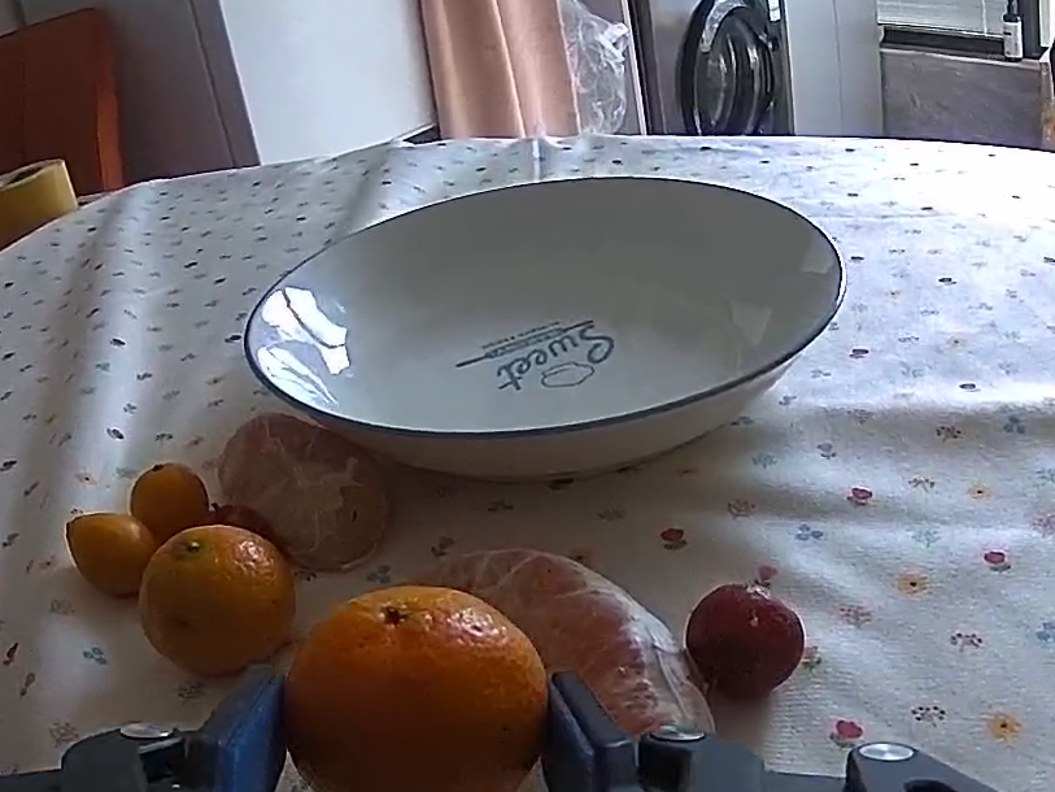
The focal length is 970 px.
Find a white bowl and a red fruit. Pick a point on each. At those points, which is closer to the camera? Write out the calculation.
White bowl: at (559, 327), depth: about 36.9 cm
Red fruit: at (748, 644), depth: about 19.8 cm
Compare the depths: 19.8 < 36.9
Closer to the camera: red fruit
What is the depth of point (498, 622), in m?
0.14
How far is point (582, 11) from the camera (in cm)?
149.6
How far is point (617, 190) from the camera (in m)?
0.40
